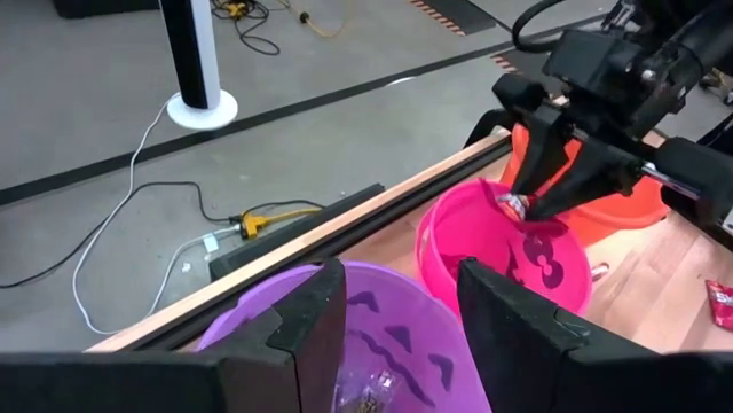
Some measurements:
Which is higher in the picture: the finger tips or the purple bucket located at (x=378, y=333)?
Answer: the finger tips
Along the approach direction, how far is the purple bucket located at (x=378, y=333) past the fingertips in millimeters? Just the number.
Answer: 154
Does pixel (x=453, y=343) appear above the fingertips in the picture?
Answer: no
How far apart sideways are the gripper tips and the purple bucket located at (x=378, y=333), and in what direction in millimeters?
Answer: left 4
